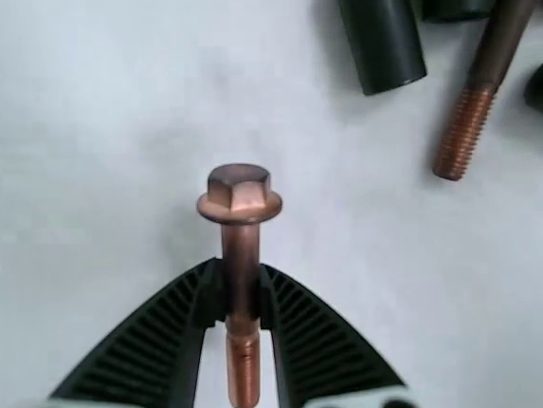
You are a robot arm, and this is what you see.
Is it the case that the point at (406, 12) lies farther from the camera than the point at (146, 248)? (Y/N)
N
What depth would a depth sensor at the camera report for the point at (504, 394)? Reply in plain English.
In this image, the depth of the point at (504, 394) is roughly 156 mm.
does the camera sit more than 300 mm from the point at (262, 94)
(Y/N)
N
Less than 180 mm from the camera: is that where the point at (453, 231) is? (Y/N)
Y
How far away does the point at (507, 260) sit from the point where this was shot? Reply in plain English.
The point at (507, 260) appears at a camera distance of 145 mm.
